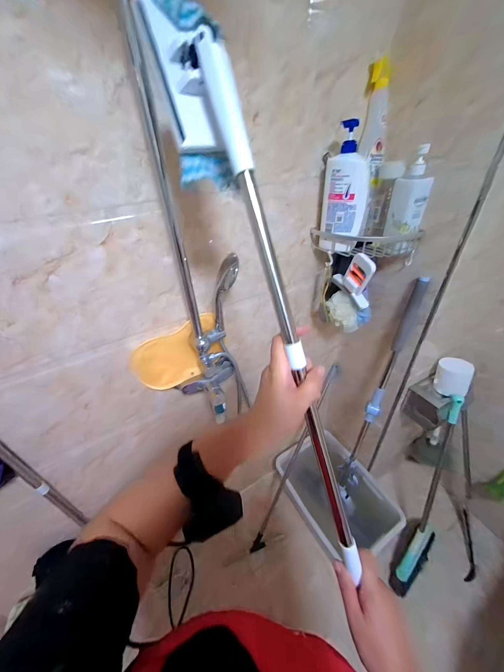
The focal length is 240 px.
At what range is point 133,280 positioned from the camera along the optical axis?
541 mm

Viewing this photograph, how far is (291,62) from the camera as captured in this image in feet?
1.449

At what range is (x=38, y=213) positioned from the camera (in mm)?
393

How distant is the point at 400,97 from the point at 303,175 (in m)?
0.257

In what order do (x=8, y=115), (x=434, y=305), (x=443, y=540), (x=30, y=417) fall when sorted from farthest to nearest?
1. (x=443, y=540)
2. (x=434, y=305)
3. (x=30, y=417)
4. (x=8, y=115)

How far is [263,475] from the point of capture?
1.199 metres

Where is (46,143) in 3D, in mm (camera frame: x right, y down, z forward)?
(-337, -315, 354)

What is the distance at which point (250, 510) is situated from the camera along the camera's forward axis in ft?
3.804

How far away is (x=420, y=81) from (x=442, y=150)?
149 millimetres

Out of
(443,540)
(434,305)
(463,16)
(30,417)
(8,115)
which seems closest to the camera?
(8,115)

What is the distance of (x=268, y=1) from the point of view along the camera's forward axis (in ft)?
1.252

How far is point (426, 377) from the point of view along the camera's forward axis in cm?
87.1

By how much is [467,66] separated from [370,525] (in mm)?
1321

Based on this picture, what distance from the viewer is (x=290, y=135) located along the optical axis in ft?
1.716

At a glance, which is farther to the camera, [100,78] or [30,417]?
[30,417]

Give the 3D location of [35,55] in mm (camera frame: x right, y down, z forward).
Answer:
(-310, -402, 299)

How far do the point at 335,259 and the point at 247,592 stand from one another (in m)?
1.172

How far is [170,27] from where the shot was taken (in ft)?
0.771

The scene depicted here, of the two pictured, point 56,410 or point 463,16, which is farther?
point 56,410

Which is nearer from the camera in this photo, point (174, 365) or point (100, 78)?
point (100, 78)

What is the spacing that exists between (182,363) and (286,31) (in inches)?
29.31

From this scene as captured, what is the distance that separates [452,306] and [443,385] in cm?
33.9

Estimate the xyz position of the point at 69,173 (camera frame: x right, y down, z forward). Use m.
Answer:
(-0.323, -0.289, 0.388)
